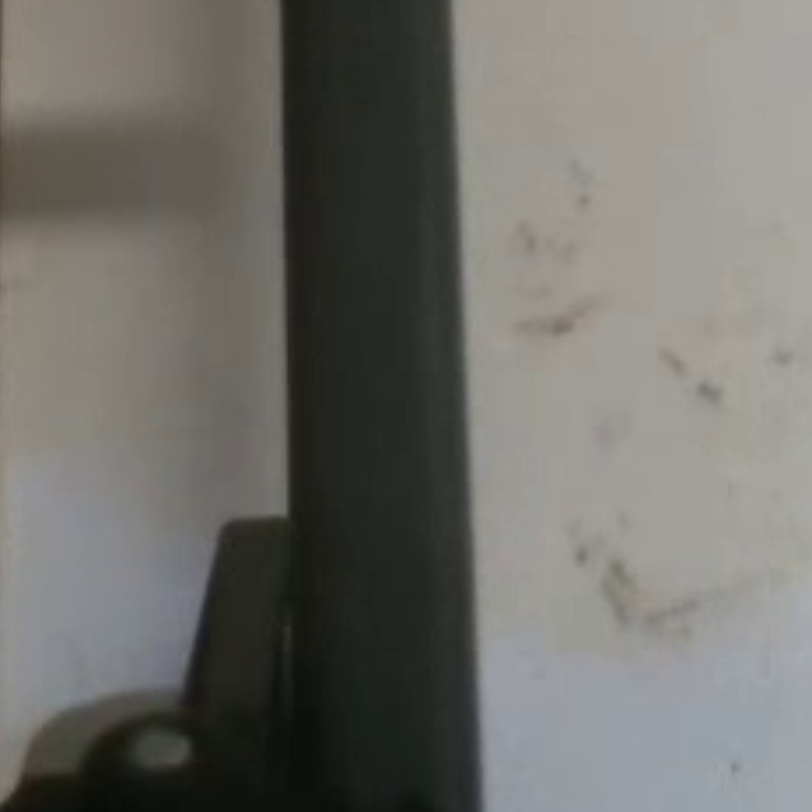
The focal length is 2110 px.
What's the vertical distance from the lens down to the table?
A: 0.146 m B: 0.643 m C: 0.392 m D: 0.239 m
D
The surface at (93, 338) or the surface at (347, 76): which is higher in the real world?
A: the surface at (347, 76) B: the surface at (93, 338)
A
